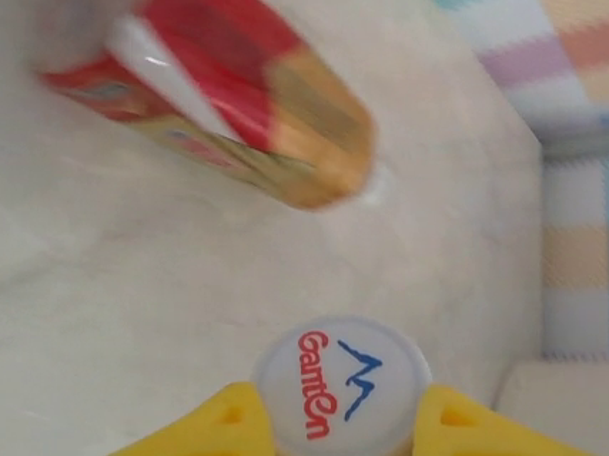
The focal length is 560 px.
Operator: What's the depth of point (x=6, y=61) in this frame? Use m. Tell me briefly.
Robot: 0.200m from the camera.
Operator: Depth of point (x=141, y=381) minus depth of point (x=52, y=66)? Use m. Tell me briefly.
Robot: 0.041m behind.
Operator: quick check: point (x=275, y=210) or point (x=449, y=34) closer to cam? Tell me briefly.
Robot: Point (x=275, y=210).
Operator: which is nearer, point (x=397, y=384) or point (x=9, y=342)
Tell me briefly.
Robot: Point (x=397, y=384), by the look of it.
Operator: Please give distance of point (x=141, y=381) from point (x=9, y=342). Use m. Tell me briefly.
Robot: Approximately 0.057m.
